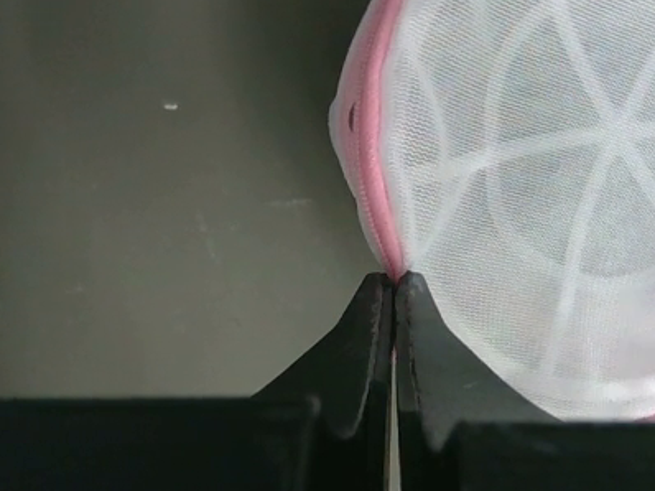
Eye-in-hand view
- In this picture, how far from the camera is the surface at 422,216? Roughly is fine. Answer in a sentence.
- From the viewpoint of this photo, the surface at 422,216 is 15 centimeters away.
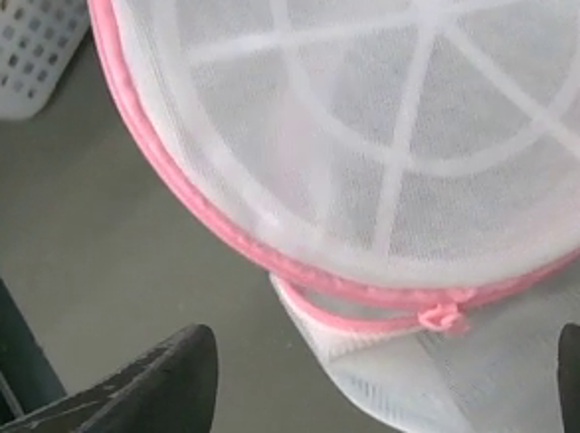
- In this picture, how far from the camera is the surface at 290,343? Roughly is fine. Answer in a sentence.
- From the viewpoint of this photo, the surface at 290,343 is 37 centimeters away.
